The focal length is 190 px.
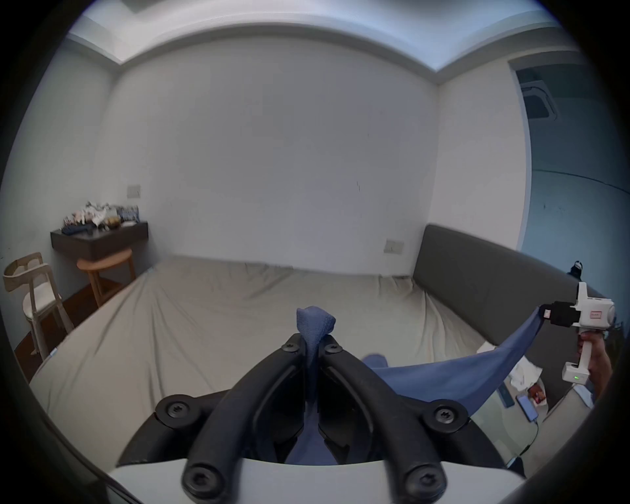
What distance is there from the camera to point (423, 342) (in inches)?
27.52

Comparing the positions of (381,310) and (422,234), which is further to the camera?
(422,234)

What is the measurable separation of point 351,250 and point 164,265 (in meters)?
1.346

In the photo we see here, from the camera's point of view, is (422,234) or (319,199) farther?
(422,234)

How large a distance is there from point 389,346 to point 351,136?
1.287 meters

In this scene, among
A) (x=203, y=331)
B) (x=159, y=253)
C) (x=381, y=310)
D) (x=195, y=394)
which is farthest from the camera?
(x=159, y=253)

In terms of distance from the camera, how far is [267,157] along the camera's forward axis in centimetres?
110.8

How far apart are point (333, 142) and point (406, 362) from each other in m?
1.315

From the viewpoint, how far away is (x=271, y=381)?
0.200 feet

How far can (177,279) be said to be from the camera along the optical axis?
88.6 cm

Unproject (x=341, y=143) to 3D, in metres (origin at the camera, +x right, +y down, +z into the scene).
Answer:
(0.181, -0.752, 1.137)

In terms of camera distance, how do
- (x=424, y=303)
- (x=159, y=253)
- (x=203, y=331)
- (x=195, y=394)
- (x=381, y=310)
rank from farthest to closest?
(x=159, y=253) → (x=424, y=303) → (x=381, y=310) → (x=203, y=331) → (x=195, y=394)

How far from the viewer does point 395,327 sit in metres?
0.803

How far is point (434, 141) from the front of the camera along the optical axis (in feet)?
3.900

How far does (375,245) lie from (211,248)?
1.229 metres

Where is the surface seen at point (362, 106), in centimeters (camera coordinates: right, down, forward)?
(34.4, -106.4, 106.1)

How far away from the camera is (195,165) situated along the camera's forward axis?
1041mm

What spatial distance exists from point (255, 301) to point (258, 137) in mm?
1026

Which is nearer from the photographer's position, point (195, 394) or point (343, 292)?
point (195, 394)

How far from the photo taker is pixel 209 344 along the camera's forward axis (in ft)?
1.771

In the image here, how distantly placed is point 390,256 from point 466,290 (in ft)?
2.177

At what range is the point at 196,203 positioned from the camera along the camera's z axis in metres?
1.123

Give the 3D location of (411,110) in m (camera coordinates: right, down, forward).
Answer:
(0.784, -1.161, 1.092)
